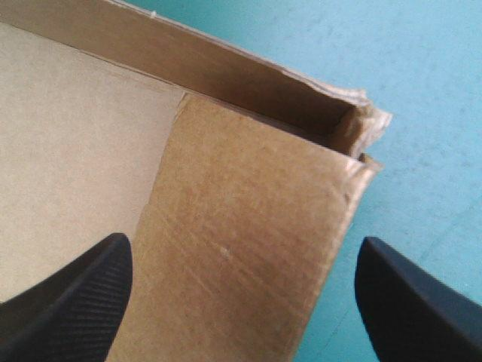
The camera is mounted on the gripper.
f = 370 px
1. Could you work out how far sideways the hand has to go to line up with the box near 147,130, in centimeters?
That's 5.8 cm to the left.
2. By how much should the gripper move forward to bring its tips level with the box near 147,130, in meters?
Around 0.117 m forward.
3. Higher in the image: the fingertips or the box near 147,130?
In the image, the box near 147,130 appears higher than the fingertips.
